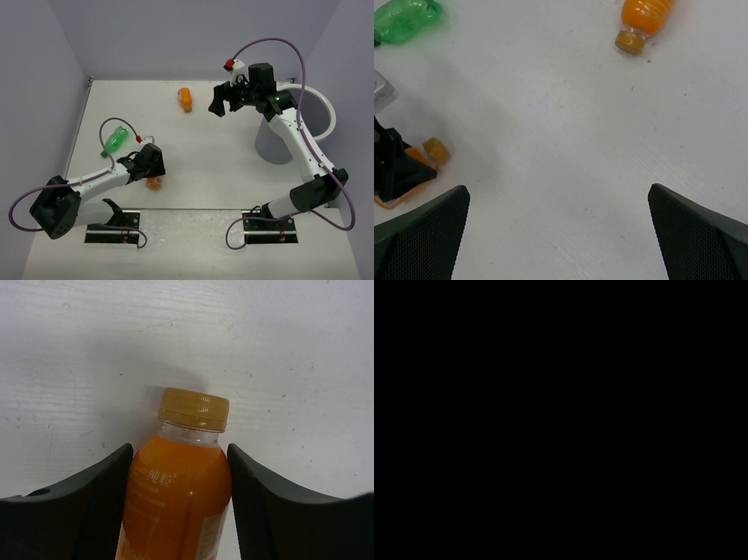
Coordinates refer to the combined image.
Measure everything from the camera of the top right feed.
### the depth at pixel (615, 232)?
0.421 m or so.

### the depth at the green bottle located at (404, 16)?
0.499 m or so.

### the depth at pixel (467, 251)?
0.459 m or so.

### the depth at pixel (703, 129)?
0.420 m or so.

### the depth at pixel (561, 68)?
0.477 m or so.

### the depth at pixel (640, 13)?
0.412 m or so.

### pixel (681, 35) or pixel (423, 70) nearer to camera
Pixel (681, 35) is nearer.

